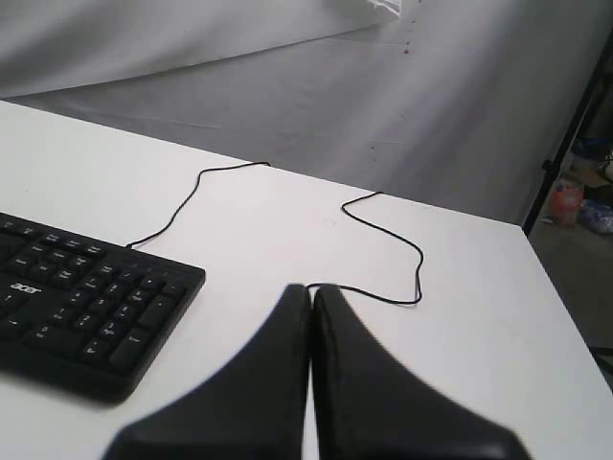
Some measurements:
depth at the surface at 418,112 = 117.4 cm.
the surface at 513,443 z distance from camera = 5.3 cm.
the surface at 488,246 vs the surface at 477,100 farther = The surface at 477,100.
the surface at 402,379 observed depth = 7.3 cm.
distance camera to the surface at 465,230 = 65.2 cm.
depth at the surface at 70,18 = 106.3 cm.
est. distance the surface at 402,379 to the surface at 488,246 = 59.4 cm.
